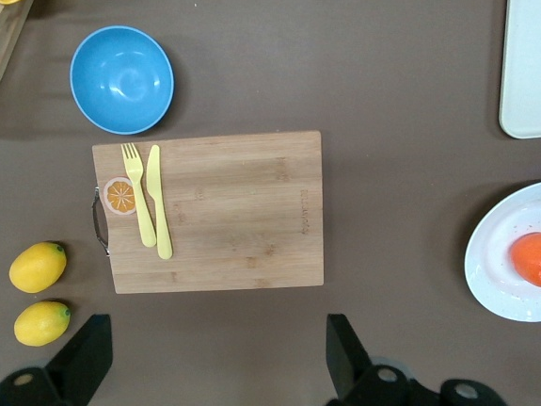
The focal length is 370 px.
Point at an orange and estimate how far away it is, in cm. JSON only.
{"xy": [525, 251], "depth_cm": 52.8}
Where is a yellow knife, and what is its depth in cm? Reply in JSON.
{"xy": [152, 170], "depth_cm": 53.2}
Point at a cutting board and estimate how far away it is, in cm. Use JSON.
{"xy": [243, 194], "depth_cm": 53.6}
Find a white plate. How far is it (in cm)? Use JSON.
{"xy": [496, 284], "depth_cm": 55.7}
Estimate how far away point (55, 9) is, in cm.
50.4
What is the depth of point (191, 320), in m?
0.599
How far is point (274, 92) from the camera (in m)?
0.516
